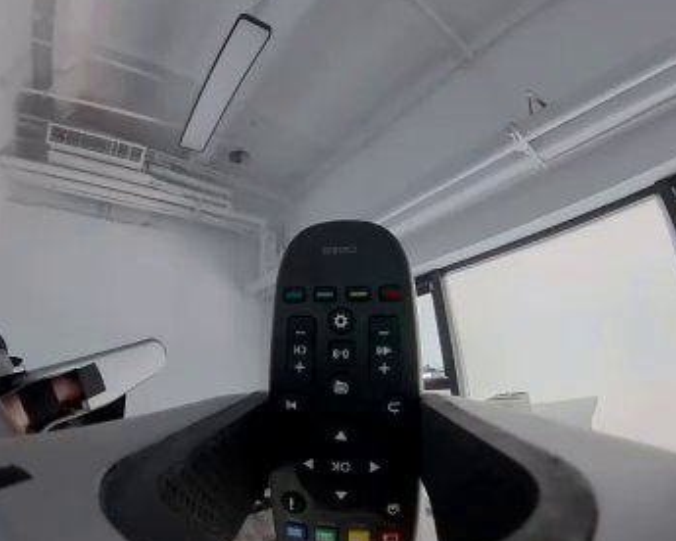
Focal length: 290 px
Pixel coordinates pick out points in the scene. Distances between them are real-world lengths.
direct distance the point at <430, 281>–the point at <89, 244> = 3.1 m
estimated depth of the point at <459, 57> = 1.7 m
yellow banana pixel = Not in frame
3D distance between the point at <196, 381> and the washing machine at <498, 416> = Not in the image
